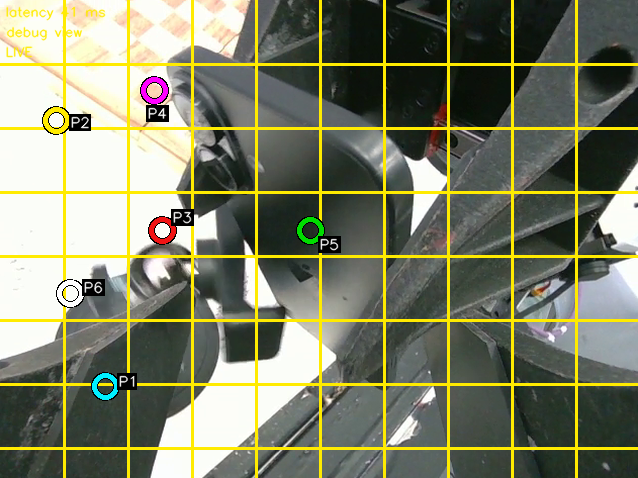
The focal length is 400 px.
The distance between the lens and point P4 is 36 cm.
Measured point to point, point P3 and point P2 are 13 cm apart.
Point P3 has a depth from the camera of 34 cm.
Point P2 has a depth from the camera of 33 cm.
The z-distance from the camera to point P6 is 29 cm.
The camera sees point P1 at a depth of 9 cm.
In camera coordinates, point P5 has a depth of 10 cm.
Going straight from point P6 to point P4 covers 19 cm.
